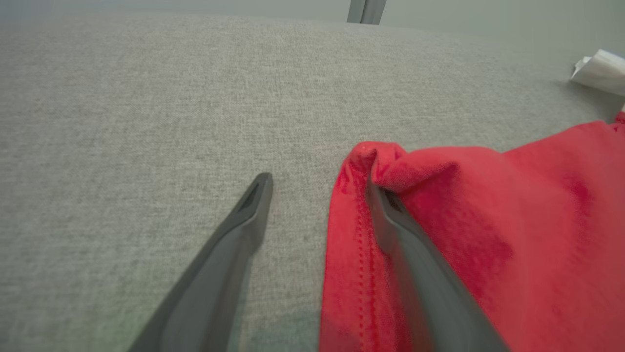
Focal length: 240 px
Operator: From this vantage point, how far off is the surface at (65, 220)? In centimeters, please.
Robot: It's about 8.2 centimeters away.
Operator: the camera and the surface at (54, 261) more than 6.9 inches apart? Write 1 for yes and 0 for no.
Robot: 0
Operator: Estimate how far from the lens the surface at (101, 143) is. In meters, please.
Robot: Maybe 0.102 meters.
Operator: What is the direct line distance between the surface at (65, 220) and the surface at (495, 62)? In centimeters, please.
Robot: I get 29.5 centimeters.
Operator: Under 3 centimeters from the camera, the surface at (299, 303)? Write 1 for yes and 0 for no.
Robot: 0
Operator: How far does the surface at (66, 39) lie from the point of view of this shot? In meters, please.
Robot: I'd estimate 0.152 meters.
